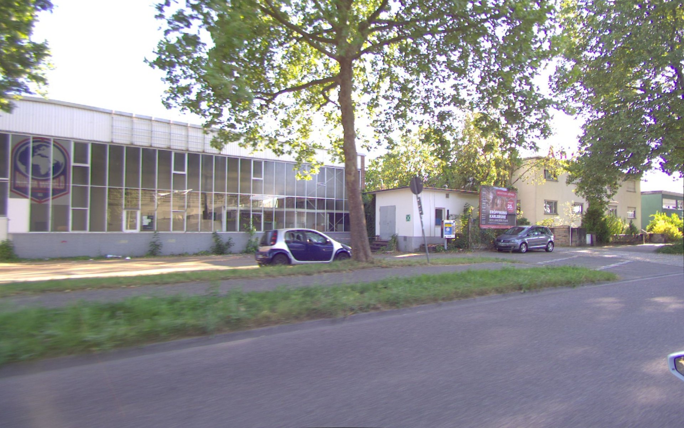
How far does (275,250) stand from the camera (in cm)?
1192

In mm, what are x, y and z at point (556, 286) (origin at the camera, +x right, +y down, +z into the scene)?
(4740, 1511, 7854)

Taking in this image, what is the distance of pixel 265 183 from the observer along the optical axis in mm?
24910

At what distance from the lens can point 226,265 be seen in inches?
321

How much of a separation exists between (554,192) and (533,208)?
402 centimetres

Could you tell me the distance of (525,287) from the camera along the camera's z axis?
7.71 metres

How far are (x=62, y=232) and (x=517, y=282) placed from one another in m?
22.4

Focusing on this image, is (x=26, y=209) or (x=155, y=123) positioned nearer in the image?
(x=26, y=209)

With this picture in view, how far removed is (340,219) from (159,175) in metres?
13.3

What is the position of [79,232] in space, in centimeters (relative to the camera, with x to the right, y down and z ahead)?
(-1476, 86, 1956)

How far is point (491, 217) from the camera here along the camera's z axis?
74.0ft

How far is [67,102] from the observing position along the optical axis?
19.3m

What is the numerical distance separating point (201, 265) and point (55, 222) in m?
16.5

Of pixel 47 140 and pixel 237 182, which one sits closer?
pixel 47 140

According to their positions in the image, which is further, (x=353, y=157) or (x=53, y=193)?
(x=53, y=193)

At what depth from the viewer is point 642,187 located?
4949 centimetres

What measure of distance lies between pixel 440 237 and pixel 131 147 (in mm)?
19361

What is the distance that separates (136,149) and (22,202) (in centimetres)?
603

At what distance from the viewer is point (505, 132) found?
425 inches

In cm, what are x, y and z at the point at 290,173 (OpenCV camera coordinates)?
(-396, -301, 2588)

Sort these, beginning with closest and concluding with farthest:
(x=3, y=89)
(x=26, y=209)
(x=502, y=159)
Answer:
(x=3, y=89) → (x=26, y=209) → (x=502, y=159)

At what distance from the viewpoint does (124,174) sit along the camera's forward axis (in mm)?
20649

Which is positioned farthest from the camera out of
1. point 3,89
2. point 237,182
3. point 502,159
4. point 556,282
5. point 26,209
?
point 502,159
